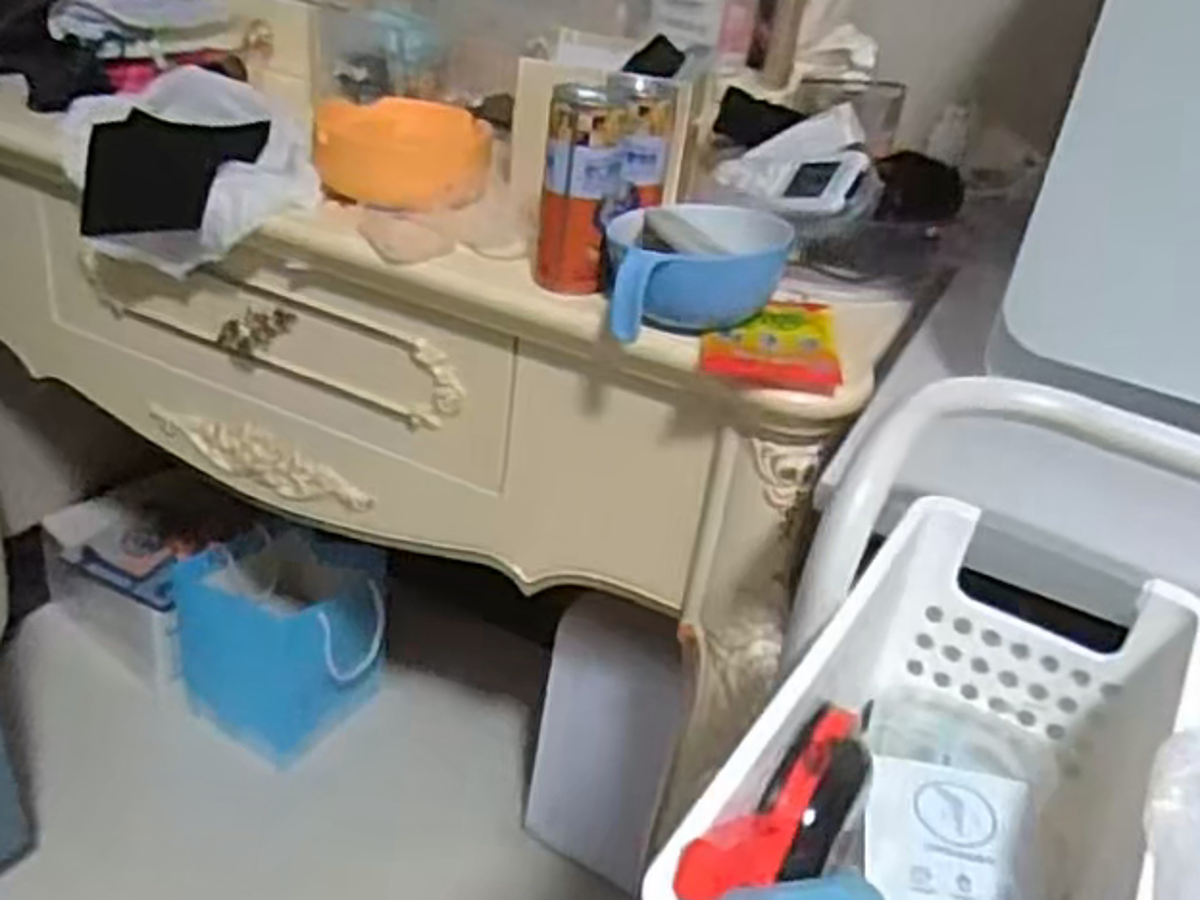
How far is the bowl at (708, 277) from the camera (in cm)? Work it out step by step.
Endpoints: (608, 264), (795, 237)
Real size ≈ 12.5 cm
Size in the image = √((795 − 608)² + (264 − 237)²) = 189 px
Focal length ≈ 1150 px
Depth = focal length × real size / size in the image = 1150 × 12.5 / 189 = 76.1 cm
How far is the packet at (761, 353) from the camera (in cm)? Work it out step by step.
Endpoints: (700, 339), (840, 358)
Real size ≈ 9.5 cm
Size in the image = √((840 − 700)² + (358 − 339)²) = 141 px
Depth = focal length × real size / size in the image = 1150 × 9.5 / 141 = 77.5 cm
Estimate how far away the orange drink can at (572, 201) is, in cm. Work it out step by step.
Endpoints: (591, 83), (568, 295)
Real size ≈ 14.5 cm
Size in the image = √((591 − 568)² + (295 − 83)²) = 213 px
Depth = focal length × real size / size in the image = 1150 × 14.5 / 213 = 78.3 cm
